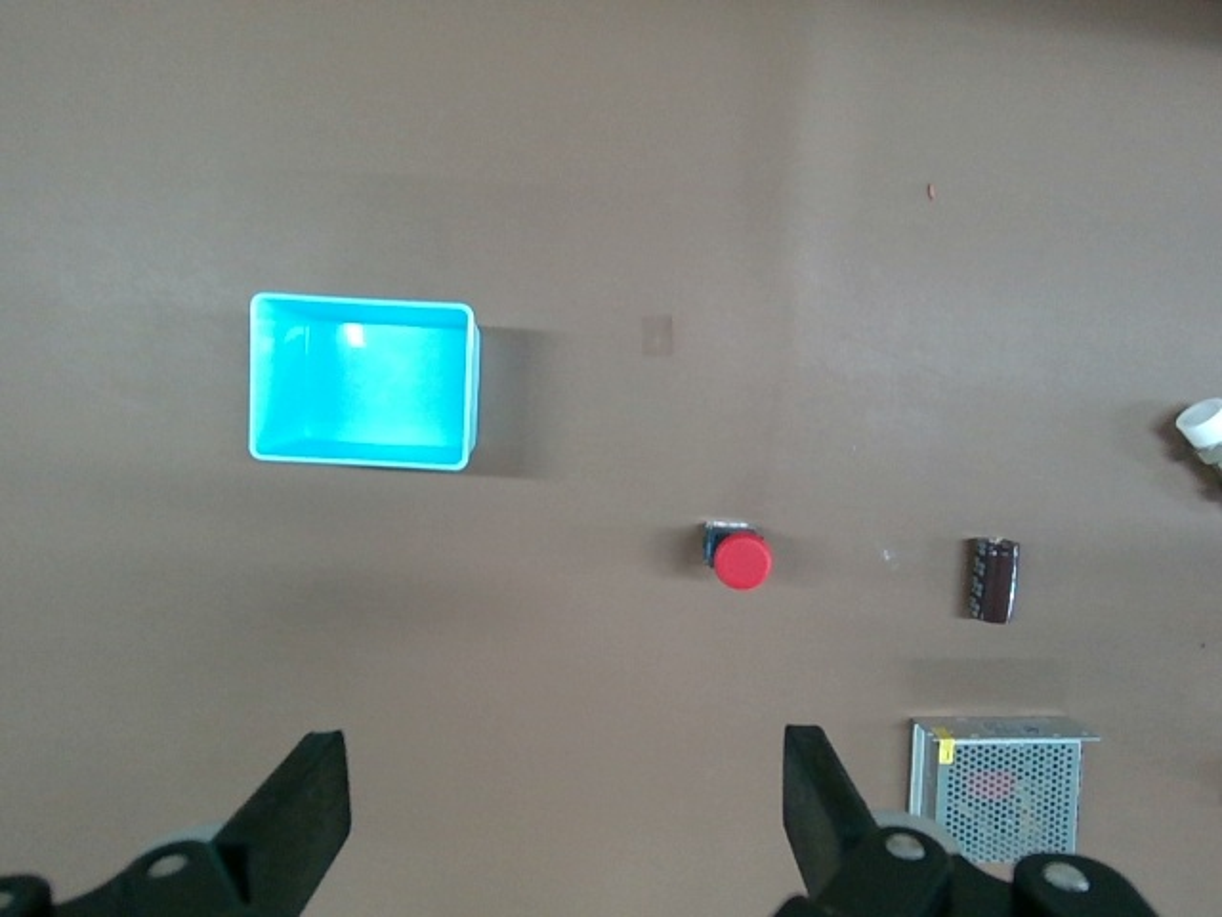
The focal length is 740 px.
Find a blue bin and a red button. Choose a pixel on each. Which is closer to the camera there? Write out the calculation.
Blue bin: at (358, 381), depth: about 55.1 cm
Red button: at (745, 554), depth: about 48.9 cm
Comparison: 48.9 < 55.1
Closer to the camera: red button
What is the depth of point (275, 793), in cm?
12.3
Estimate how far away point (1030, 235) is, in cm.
55.1
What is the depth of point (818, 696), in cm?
58.1
